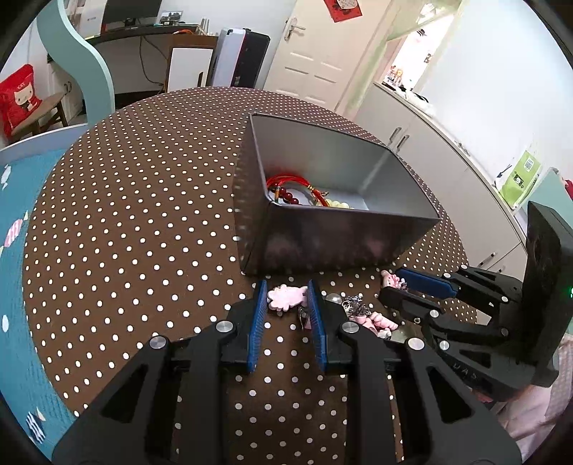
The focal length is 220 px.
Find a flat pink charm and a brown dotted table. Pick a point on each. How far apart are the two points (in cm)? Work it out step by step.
Flat pink charm: at (285, 297), depth ≈ 12.8 cm
Brown dotted table: at (143, 215), depth ≈ 13.6 cm
Offset in the image plane ≈ 11.6 cm
Depth offset = 13.6 - 12.8 = 0.8 cm
Straight-line distance = √(offset in the image plane² + depth offset²) = √(11.6² + 0.8²) = 11.6 cm
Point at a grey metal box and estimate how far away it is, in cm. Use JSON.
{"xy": [344, 229], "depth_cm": 11.5}
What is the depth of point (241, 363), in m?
0.064
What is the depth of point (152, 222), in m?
0.136
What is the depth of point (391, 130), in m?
0.974
